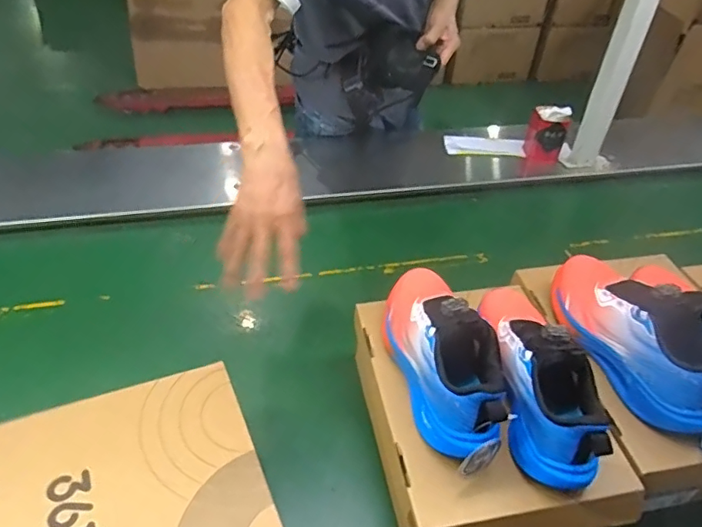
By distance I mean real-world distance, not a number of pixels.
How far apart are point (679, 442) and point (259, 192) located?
1.798 feet

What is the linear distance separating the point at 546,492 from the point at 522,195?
0.771m

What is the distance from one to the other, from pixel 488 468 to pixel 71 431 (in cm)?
42.7

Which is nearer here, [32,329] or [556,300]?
[556,300]

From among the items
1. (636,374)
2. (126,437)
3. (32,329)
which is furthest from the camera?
(32,329)

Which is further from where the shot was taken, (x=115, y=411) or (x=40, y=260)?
(x=40, y=260)

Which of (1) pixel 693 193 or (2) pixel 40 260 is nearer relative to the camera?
(2) pixel 40 260

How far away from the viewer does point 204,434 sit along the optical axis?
552 mm

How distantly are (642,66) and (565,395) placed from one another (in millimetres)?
2448

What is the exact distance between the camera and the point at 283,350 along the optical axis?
0.794 m

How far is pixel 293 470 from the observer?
2.139 feet

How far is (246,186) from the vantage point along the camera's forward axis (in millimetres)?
636

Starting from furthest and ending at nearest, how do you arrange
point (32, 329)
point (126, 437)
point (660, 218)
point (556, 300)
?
point (660, 218) → point (32, 329) → point (556, 300) → point (126, 437)

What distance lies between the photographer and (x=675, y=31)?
232.9cm

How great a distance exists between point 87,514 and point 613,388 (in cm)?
58.2

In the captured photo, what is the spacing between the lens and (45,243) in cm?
95.3

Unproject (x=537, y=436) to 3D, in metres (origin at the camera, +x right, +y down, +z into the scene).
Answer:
(0.184, 0.171, 0.520)

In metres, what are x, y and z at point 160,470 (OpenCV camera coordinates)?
(-0.187, 0.202, 0.516)

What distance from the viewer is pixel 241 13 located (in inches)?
28.44

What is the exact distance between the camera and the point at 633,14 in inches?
37.09

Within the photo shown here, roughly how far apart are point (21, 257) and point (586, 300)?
918 millimetres

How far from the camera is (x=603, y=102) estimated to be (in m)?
1.051

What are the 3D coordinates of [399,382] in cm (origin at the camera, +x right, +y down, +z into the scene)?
(5.7, 14.0, 62.0)
